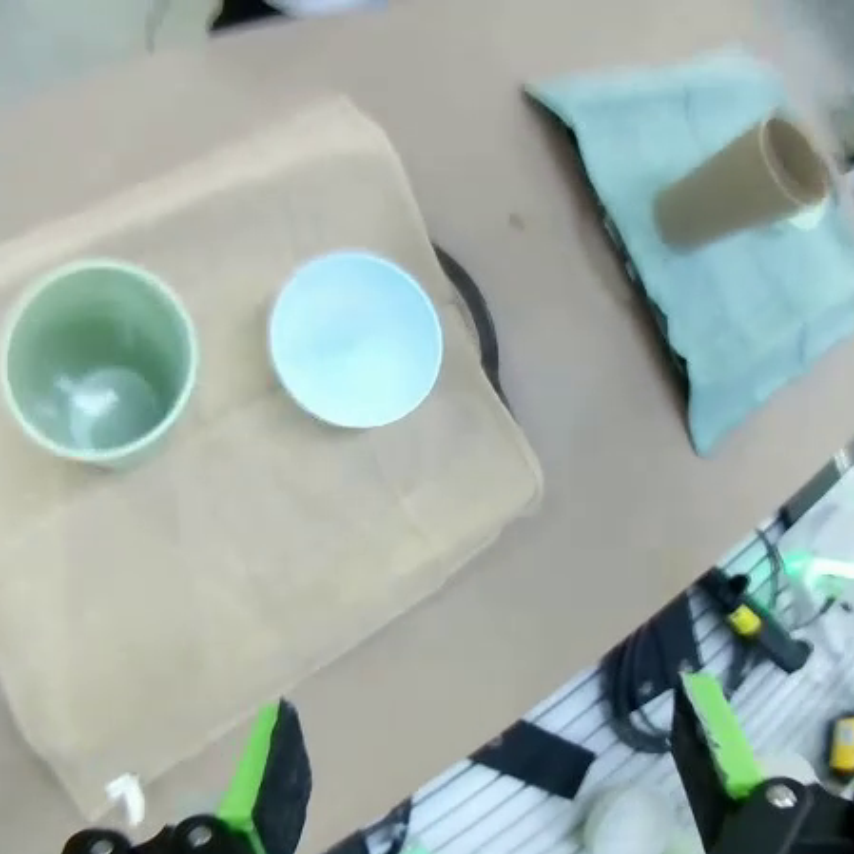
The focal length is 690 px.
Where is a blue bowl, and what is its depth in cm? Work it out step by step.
Position in the image: (354, 331)
Edges: (269, 339), (442, 339)
Size in pixels = 442 - 269 = 173 px
Actual size ~ 11.2 cm
Distance from the camera = focal length * actual size / size in pixels = 690 * 11.2 / 173 = 44.7 cm
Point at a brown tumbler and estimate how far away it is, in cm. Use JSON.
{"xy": [767, 175], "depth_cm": 46.8}
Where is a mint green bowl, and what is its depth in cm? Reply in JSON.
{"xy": [99, 350], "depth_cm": 37.0}
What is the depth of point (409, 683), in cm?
48.2
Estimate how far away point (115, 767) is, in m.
0.390
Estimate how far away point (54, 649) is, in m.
0.372
